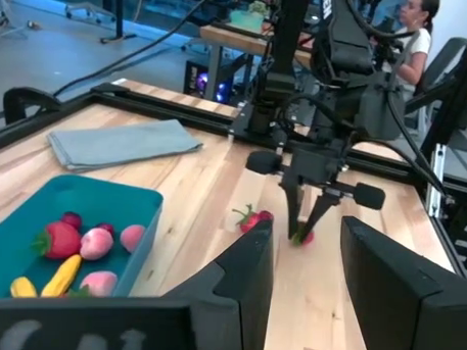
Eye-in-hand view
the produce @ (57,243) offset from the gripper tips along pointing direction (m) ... 0.203
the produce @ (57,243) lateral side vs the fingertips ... left
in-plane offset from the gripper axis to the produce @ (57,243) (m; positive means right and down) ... -0.240, 0.131
